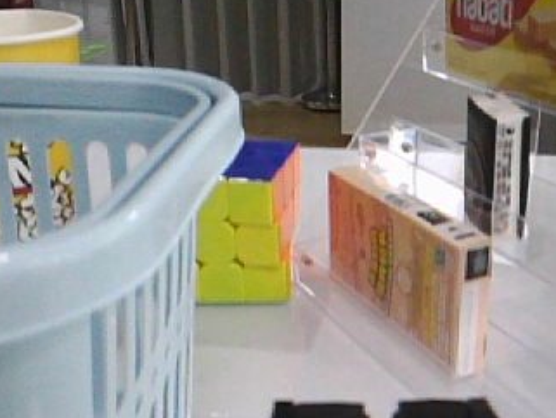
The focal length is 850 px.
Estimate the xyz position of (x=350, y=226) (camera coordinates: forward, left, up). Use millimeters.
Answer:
(568, -49, -12)

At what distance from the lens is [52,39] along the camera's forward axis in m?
0.568

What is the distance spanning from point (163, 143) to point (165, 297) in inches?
2.55

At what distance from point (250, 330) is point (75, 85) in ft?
0.706

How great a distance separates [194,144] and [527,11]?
0.284 m

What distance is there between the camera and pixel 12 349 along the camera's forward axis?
230mm

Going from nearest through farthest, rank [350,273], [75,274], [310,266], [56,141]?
[75,274] → [56,141] → [350,273] → [310,266]

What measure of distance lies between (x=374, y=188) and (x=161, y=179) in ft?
0.971

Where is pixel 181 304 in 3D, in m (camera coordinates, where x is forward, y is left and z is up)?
(0.368, 0.041, -0.041)

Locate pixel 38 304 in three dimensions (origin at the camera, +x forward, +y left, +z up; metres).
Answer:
(0.217, 0.058, -0.023)

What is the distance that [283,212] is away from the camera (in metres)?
0.584

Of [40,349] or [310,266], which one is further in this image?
[310,266]

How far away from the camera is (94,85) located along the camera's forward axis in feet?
1.338

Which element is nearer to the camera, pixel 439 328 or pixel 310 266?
pixel 439 328

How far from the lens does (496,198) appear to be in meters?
0.482

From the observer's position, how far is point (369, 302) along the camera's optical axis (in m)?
0.558

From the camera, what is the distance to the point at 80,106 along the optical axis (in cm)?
41.2

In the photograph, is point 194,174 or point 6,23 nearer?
point 194,174

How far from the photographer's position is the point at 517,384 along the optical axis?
484 millimetres

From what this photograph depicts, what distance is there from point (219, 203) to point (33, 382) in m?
0.324

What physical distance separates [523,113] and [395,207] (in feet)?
0.314

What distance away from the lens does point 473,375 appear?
0.493 metres

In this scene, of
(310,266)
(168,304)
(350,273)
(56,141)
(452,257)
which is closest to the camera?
(168,304)
